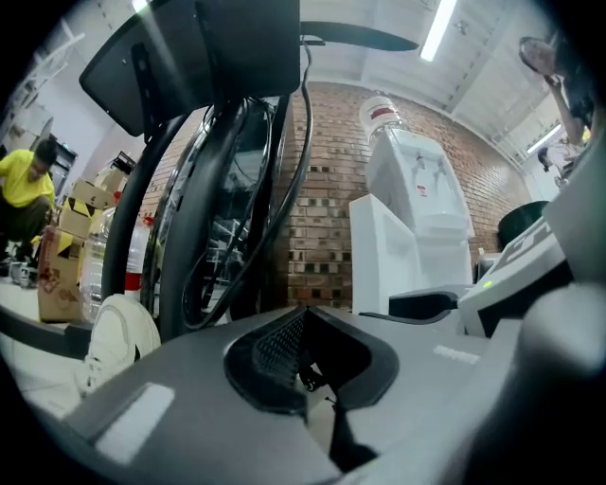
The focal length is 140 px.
Checking: how far is point <303, 196> from my camera right now? roughly 30.2 inches
Check whether point <394, 207> lies at a greater depth than point <373, 267>. yes
Work out whether point <352, 207> or point <426, 170> is the more distant one. point <426, 170>
From where this photo was taken, how far away is point <311, 271>? roughly 26.6 inches
Point <326, 198> is less than 43 inches from camera, true? yes
Point <326, 198> from point <394, 207>, distance? roughly 15.9 inches
